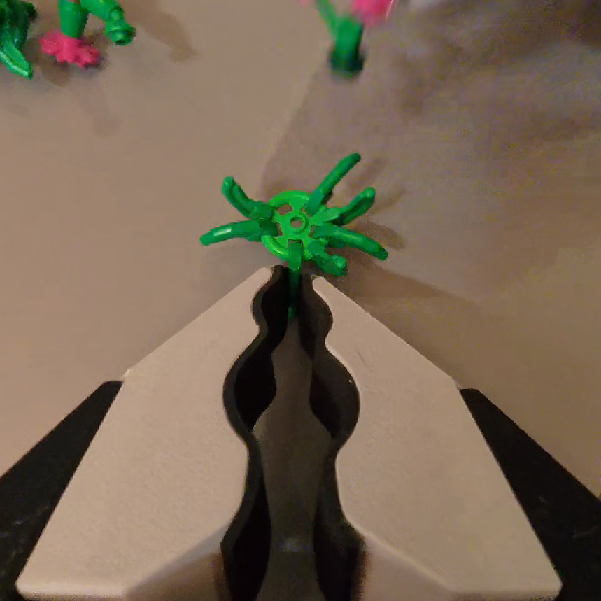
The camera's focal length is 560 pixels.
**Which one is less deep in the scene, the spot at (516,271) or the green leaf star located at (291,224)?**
the green leaf star located at (291,224)

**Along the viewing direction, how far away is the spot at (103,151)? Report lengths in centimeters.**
16 centimeters

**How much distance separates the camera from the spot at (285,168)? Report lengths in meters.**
0.17 meters

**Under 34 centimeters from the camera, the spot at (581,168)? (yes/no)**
yes

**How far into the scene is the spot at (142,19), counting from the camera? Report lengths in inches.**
7 inches

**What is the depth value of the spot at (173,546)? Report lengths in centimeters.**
7 centimeters

